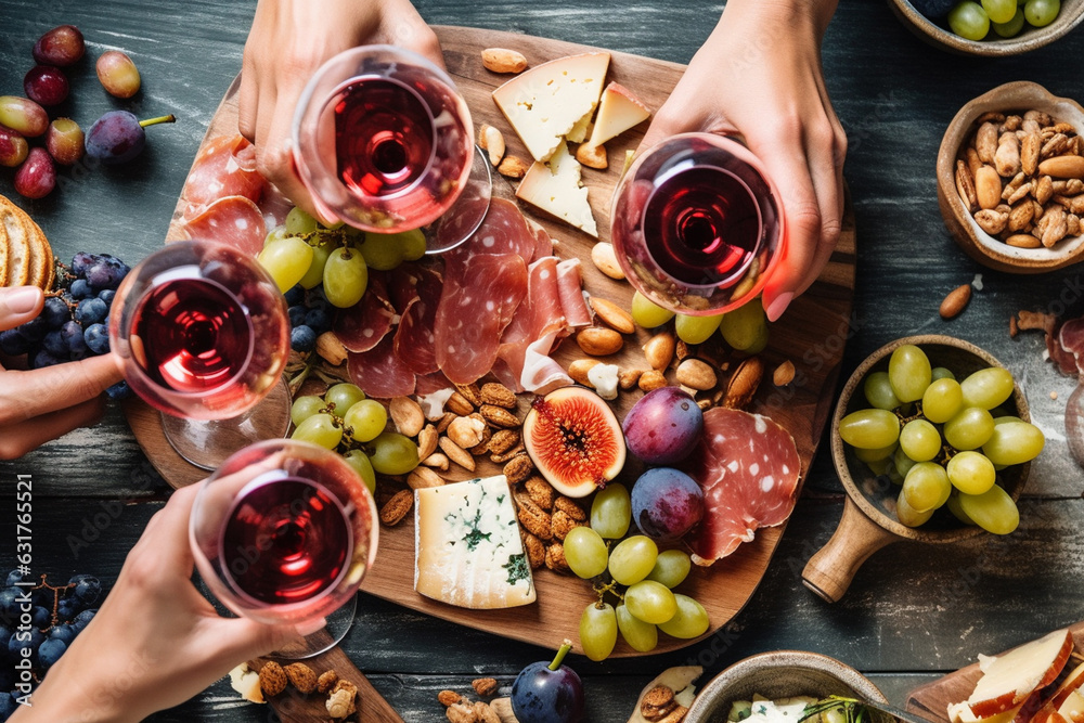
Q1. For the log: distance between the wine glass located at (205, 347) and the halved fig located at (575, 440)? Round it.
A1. Looks like 19 cm.

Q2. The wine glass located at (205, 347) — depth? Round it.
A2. It's 56 cm away.

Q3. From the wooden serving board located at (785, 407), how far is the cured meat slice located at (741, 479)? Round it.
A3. ~5 cm

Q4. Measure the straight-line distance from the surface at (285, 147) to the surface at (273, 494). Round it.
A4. Approximately 16 cm.

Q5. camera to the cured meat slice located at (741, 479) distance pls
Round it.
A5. That's 62 cm.

